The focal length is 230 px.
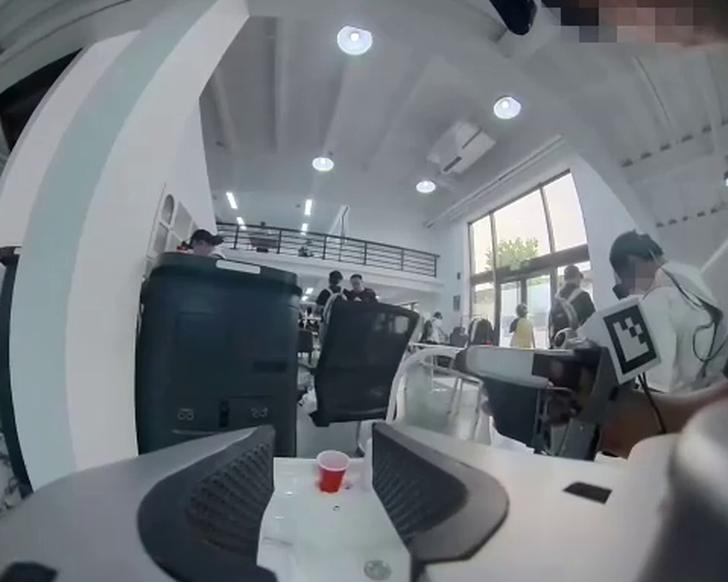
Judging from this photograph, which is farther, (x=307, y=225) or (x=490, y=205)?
(x=307, y=225)

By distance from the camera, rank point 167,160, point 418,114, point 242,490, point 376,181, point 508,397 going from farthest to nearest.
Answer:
point 376,181 → point 418,114 → point 167,160 → point 508,397 → point 242,490

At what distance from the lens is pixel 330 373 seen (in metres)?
1.015

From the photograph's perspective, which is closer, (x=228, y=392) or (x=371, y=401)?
(x=228, y=392)

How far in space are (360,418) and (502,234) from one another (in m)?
6.309

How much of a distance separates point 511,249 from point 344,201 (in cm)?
468.5

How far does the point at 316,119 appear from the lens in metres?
4.756

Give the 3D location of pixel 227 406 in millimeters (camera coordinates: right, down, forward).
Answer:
(-409, 354, 566)

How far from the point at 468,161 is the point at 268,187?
17.427ft

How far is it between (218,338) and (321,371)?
54.2 centimetres

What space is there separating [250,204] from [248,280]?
653.0 cm

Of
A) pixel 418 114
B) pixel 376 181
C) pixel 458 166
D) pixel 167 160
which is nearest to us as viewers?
pixel 167 160

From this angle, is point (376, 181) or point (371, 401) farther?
point (376, 181)

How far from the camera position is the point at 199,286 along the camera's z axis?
57.1 cm

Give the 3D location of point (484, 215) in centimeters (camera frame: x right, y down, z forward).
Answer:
(341.4, -215.2, 622.6)

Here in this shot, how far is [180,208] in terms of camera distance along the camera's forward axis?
169.3 cm

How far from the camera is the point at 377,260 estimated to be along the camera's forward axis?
685.2 centimetres

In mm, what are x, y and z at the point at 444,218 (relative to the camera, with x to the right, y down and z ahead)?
(2520, -2261, 7028)

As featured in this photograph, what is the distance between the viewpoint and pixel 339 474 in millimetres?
399

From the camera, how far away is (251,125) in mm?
4589

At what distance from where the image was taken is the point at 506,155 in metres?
4.729

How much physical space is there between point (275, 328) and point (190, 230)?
2.160 meters

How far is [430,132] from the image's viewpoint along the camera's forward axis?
4.914 metres
